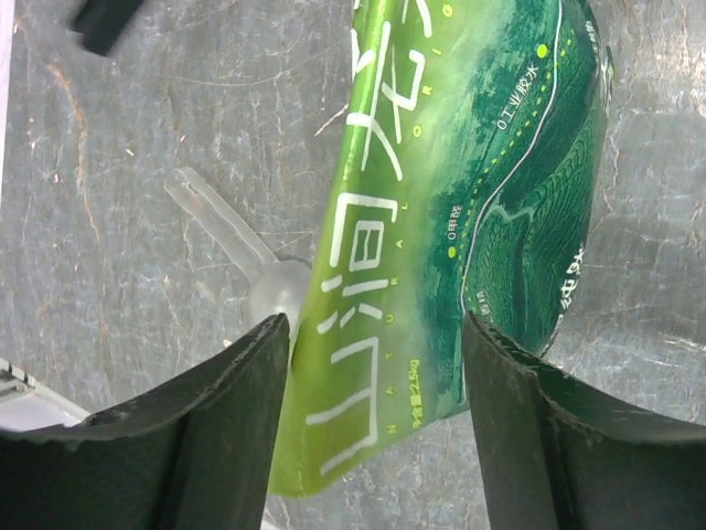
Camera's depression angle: 64 deg
